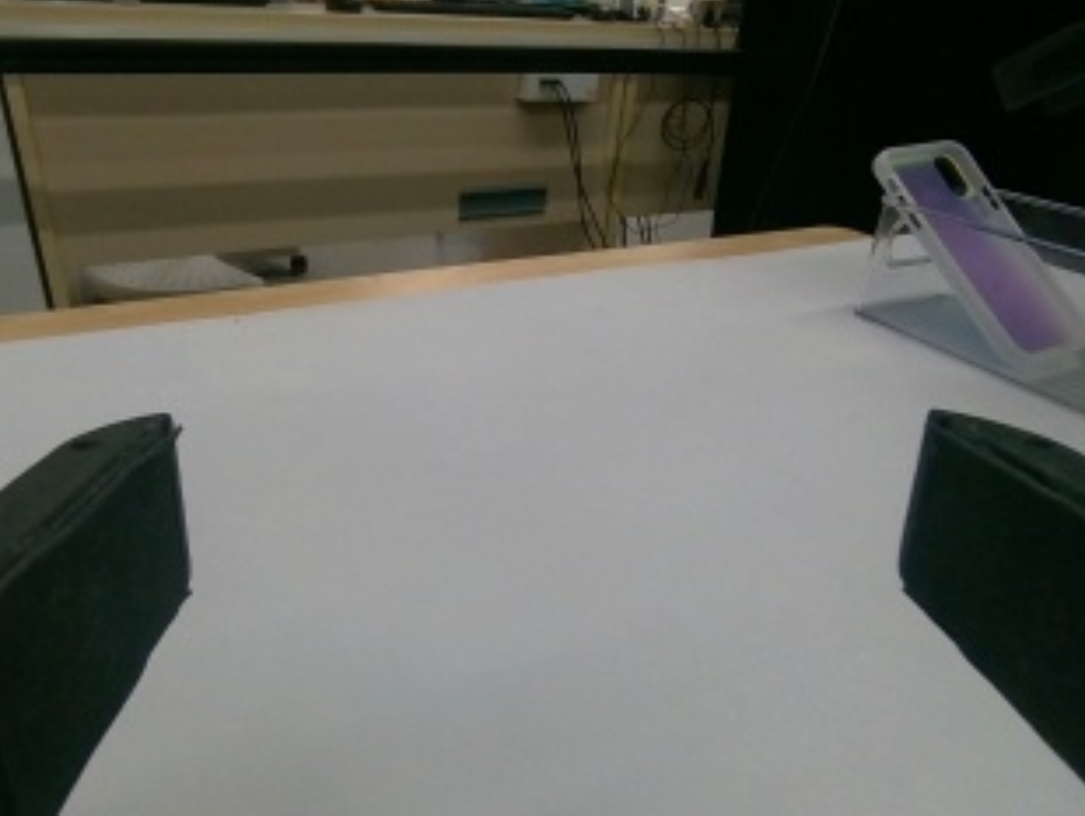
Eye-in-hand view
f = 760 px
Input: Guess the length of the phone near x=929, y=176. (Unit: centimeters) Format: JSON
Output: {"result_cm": 15.0}
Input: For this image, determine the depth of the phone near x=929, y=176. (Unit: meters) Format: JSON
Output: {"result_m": 0.449}
